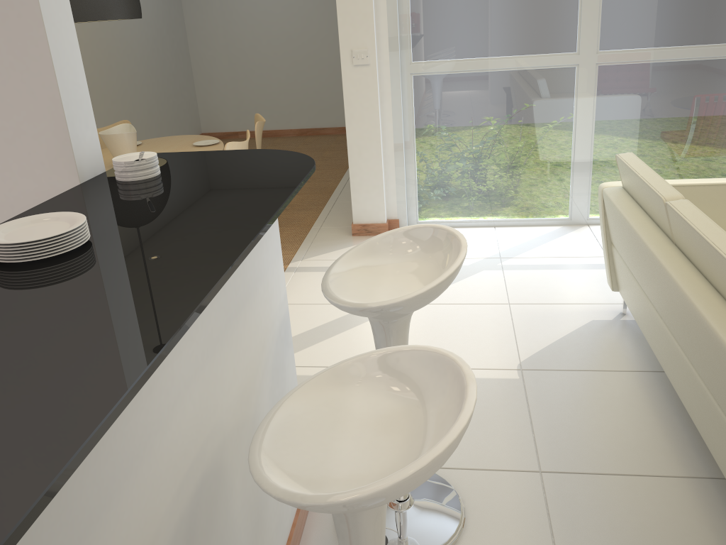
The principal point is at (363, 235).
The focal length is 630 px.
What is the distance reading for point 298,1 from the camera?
839cm

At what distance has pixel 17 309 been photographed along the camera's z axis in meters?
1.12

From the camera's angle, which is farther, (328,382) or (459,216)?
(459,216)

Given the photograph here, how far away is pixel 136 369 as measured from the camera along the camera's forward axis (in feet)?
2.96

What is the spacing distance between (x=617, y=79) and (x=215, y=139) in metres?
3.14

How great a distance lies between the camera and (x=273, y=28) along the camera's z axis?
8.55 m

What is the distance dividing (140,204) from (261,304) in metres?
0.43

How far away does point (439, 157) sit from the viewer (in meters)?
4.78

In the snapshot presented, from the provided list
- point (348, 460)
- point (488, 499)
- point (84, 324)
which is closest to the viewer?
point (84, 324)

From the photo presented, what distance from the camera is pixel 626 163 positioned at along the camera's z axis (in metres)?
2.90

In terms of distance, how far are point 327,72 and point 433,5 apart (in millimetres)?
4416

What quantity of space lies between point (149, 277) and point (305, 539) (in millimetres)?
1326

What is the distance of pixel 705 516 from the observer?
82.9 inches

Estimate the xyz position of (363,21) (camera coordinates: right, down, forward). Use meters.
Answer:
(0.00, -1.48, 4.35)

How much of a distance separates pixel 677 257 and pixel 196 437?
1818 millimetres

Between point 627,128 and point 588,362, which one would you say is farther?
point 627,128

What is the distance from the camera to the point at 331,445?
1211 millimetres

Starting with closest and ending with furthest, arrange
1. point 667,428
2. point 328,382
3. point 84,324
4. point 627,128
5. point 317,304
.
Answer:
point 84,324
point 328,382
point 667,428
point 317,304
point 627,128

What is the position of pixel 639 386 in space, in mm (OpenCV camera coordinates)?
(1240, 676, 2811)

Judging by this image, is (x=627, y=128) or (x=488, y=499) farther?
(x=627, y=128)

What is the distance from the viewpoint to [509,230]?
4.80 m

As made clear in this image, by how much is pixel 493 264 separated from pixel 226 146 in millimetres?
1939

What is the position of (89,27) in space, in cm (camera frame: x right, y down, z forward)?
(-279, -212, 641)
